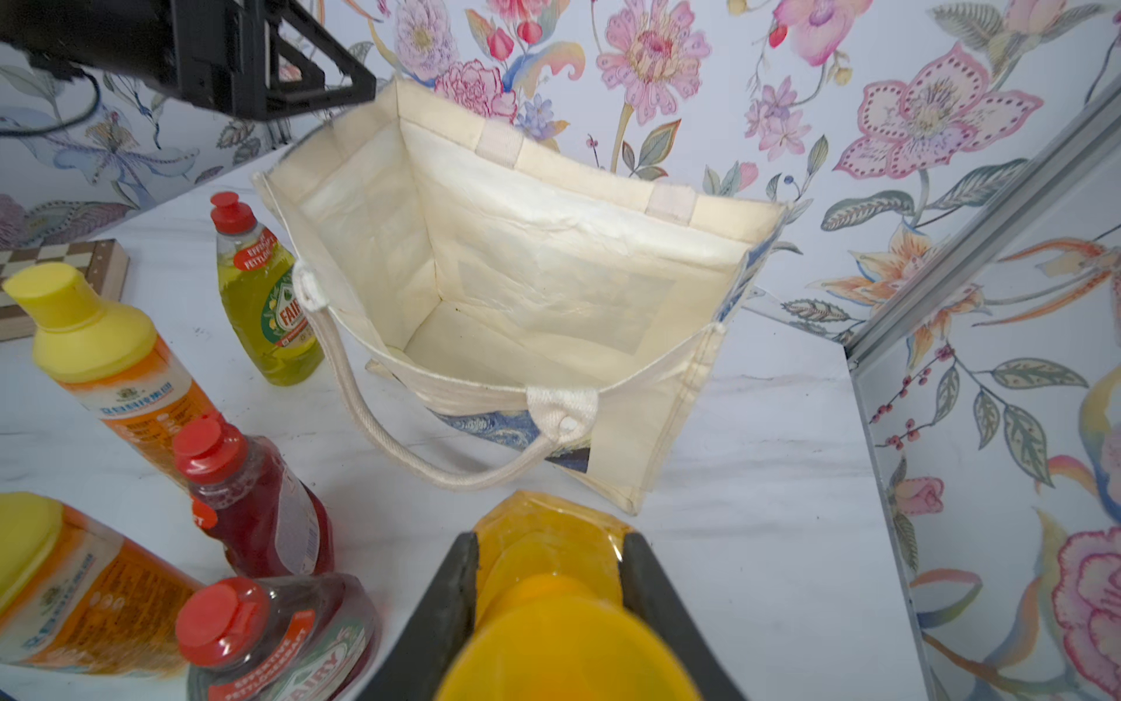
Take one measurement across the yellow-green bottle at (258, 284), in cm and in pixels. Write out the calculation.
Actual size ≈ 20.3 cm
Edge pixels: (232, 192), (288, 385)
Apparent size = √((288 - 232)² + (385 - 192)²) = 201 px
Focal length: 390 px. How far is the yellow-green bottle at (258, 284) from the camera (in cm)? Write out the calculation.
Distance = focal length · actual size / apparent size = 390 · 20.3 / 201 = 39.4 cm
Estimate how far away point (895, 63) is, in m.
0.466
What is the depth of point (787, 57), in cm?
49.8
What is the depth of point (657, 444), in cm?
31.6
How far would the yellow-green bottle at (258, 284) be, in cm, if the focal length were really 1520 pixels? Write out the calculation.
Distance = focal length · actual size / apparent size = 1520 · 20.3 / 201 = 153.5 cm
